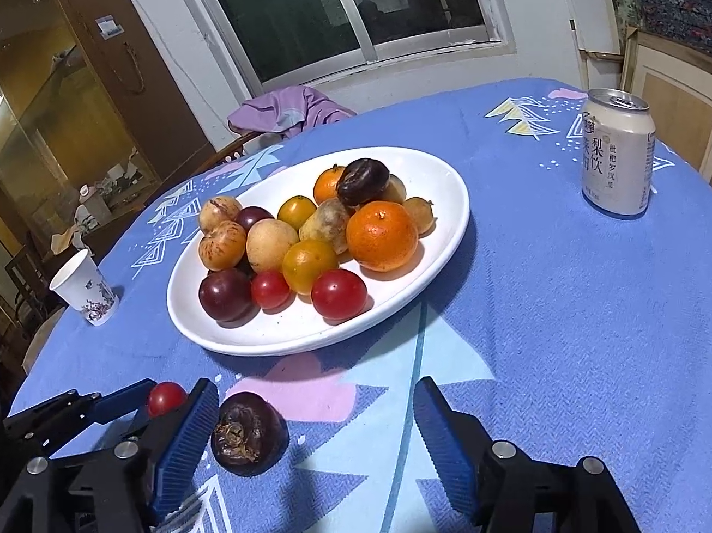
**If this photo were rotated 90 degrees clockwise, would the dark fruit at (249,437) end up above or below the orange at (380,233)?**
Above

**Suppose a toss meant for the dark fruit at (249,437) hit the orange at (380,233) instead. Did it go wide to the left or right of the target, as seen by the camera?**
Right

